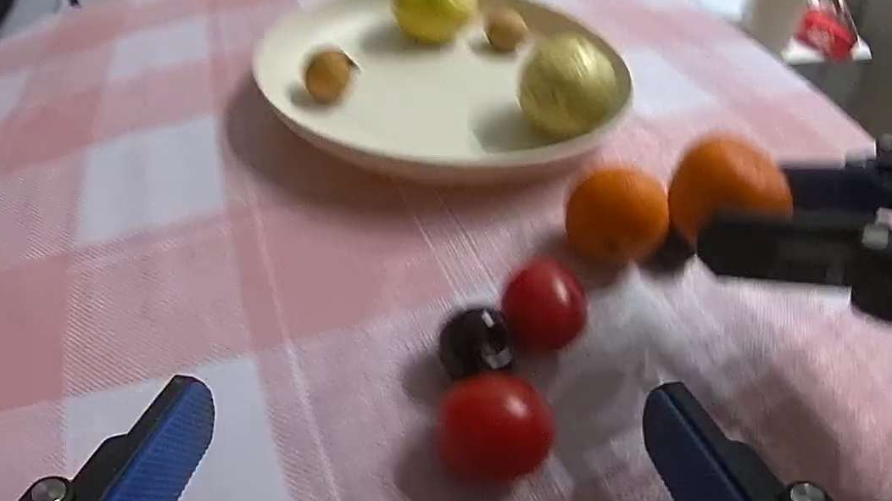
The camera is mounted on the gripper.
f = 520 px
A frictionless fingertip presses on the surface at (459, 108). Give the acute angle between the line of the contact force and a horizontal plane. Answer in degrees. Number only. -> 89
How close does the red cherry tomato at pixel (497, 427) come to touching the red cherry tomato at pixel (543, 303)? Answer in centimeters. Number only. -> 2.5
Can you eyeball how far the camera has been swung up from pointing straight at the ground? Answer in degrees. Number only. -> 42
